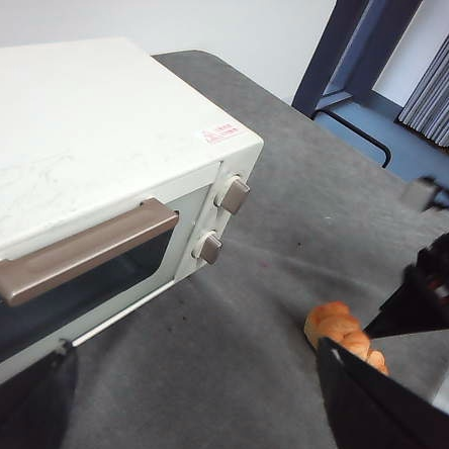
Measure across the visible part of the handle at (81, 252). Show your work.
Physical size: about 2.6 cm
Endpoints: (74, 234), (89, 270)
Size in pixels = sqrt((89 - 74)^2 + (270 - 234)^2) = 39 px
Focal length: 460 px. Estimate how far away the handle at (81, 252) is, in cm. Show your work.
Depth = focal length * physical size / size in pixels = 460 * 2.6 / 39 = 30.7 cm
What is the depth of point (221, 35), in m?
1.13
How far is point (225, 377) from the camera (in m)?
0.48
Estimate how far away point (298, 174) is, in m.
0.84
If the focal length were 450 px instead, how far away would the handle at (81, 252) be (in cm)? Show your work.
Depth = focal length * physical size / size in pixels = 450 * 2.6 / 39 = 30.0 cm
